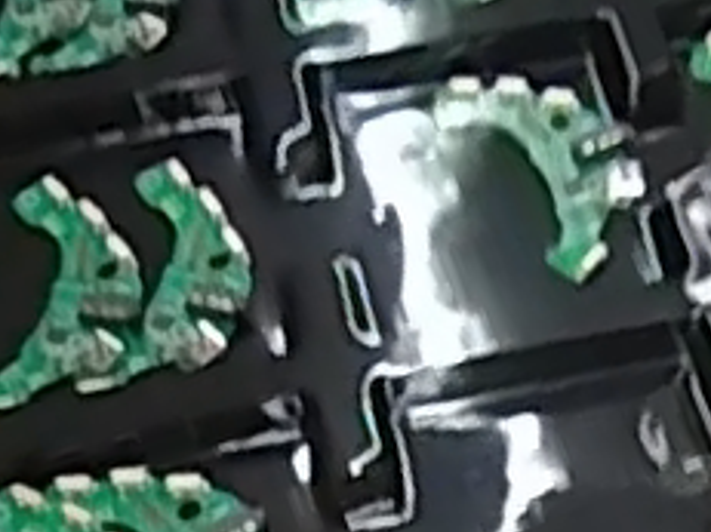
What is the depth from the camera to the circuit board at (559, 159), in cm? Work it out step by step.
Opposite edges: (454, 78), (606, 263)
Real span across the line of sight ≈ 5.8 cm
Apparent span = √((606 - 454)² + (263 - 78)²) = 239 px
Focal length ≈ 1800 px
Depth = focal length × real span / apparent span = 1800 × 5.8 / 239 = 43.7 cm
